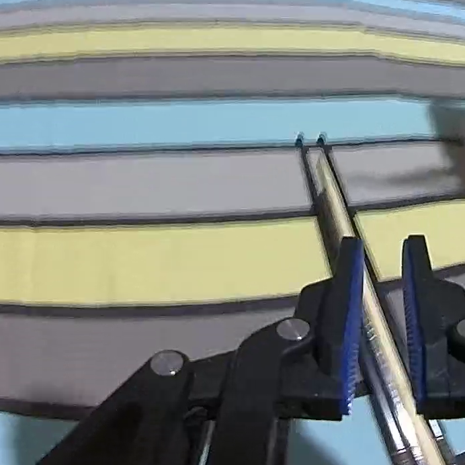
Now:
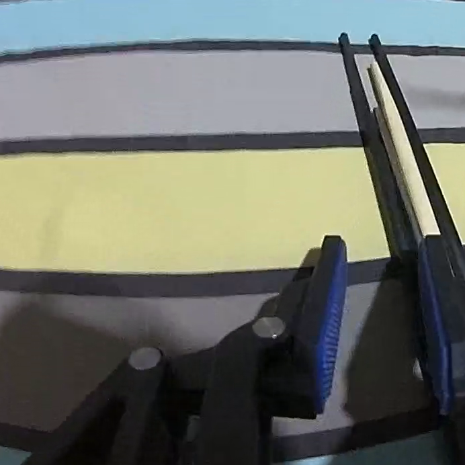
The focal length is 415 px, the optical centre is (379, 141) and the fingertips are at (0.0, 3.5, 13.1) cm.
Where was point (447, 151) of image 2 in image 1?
[373, 218]
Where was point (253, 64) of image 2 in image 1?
[236, 162]
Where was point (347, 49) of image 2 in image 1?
[302, 147]
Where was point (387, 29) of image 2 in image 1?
[333, 127]
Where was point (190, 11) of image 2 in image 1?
[188, 119]
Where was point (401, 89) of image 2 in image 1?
[341, 175]
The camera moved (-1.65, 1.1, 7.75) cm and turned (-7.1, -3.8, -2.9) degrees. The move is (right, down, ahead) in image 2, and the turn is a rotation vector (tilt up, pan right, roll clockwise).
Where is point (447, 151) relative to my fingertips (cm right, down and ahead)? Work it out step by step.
Same point in image 1: (373, 218)
Lens distortion: small
Corrected for the turn = (373, 218) rotated by (7.1, 3.8, 2.9) degrees = (398, 166)
Parallax in x = 398 - 447 = -49 px
Pixels from centre = 398 - 379 = 19 px
Depth = (focal length * move right - pixels from centre * move ahead) / parallax = (415 * (-1.65) - 19 * 7.75) / (-49) = (-684.75 - 147.25) / (-49) = -832 / (-49) = 17.0 cm
Right of the camera = (x - centre x) * depth / focal length = (447 - 379) * 17.0 / 415 = 2.8 cm
Down from the camera = (y - centre y) * depth / focal length = (151 - 141) * 17.0 / 415 = 0.4 cm
From the fingertips = (right, down, depth) - fingertips = (2.8, 0.4, 17.0) - (0.0, 3.5, 13.1) = (2.8, -3.1, 3.9) cm
Would closing now pinch that exact spot? no
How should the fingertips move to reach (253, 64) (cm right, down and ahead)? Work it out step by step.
Same point in image 1: (236, 162)
Lens distortion: too large to triangulate
Depth: about 16.7 cm
Right of the camera: about -5.3 cm
Down from the camera: about -3.2 cm
From the fingertips = (right, down, depth) - fingertips = (-5.3, -3.2, 16.7) - (0.0, 3.5, 13.1) = (-5.3, -6.7, 3.6) cm
Would closing now pinch that exact spot? no
